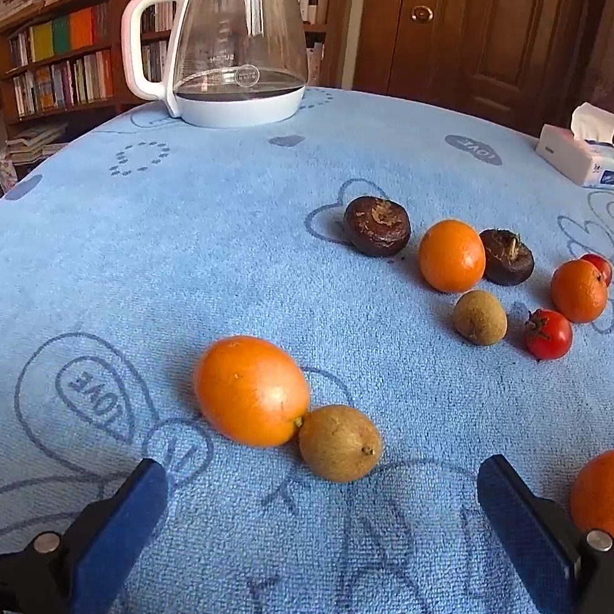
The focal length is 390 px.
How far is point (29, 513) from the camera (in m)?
0.100
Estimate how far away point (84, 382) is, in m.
0.141
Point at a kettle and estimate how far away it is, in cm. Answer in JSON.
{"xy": [236, 60], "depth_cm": 29.2}
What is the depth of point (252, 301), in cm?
18.3
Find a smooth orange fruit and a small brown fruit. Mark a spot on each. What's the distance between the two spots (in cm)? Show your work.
Smooth orange fruit: at (250, 390), depth ≈ 11.9 cm
Small brown fruit: at (341, 444), depth ≈ 12.0 cm
Gap in the image plane ≈ 3.3 cm
Depth gap = 12.0 - 11.9 = 0.1 cm
Straight-line distance = sqrt(gap in the image plane^2 + depth gap^2) = sqrt(3.3^2 + 0.1^2) = 3.3 cm
